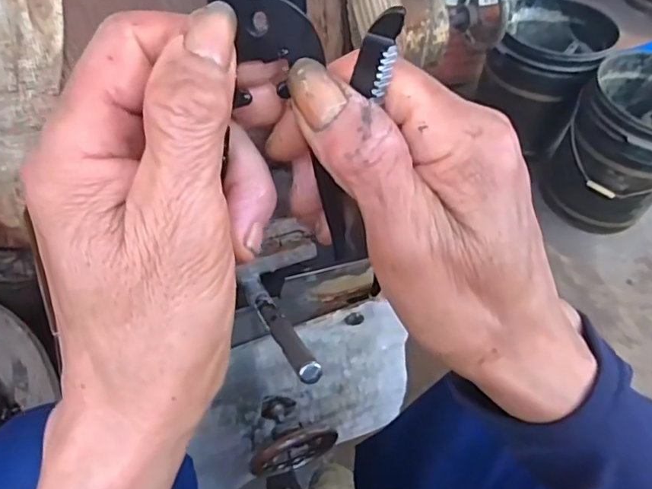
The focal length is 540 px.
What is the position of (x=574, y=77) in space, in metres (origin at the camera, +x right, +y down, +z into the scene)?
(0.722, -0.489, 1.653)

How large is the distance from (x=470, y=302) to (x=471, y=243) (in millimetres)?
21

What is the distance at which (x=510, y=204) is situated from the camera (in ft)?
0.56

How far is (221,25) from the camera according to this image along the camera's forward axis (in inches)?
5.63

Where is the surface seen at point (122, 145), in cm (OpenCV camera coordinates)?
(-5.6, -2.7, 14.5)

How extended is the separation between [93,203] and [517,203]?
0.12 meters

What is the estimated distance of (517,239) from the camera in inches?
6.72

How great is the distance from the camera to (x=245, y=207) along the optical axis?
17.3 centimetres

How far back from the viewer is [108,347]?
0.14 meters

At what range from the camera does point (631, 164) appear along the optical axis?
5.163ft

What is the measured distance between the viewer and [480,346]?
0.18m

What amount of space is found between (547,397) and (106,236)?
15.3cm

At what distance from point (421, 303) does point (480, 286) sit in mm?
19

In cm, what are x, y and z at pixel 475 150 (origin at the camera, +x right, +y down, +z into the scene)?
(4.4, -2.8, 16.6)

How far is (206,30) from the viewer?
141 mm

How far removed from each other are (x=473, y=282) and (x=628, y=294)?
5.823 ft

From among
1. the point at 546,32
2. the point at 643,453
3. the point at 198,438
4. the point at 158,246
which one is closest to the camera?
the point at 158,246

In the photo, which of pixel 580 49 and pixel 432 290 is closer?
pixel 432 290

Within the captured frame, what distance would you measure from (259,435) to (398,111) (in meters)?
0.60

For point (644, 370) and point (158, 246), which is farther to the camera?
point (644, 370)

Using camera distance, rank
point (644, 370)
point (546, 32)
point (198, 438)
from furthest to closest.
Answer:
point (546, 32), point (644, 370), point (198, 438)

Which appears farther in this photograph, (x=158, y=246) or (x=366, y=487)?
(x=366, y=487)

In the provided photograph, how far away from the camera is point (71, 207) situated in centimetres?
13.5
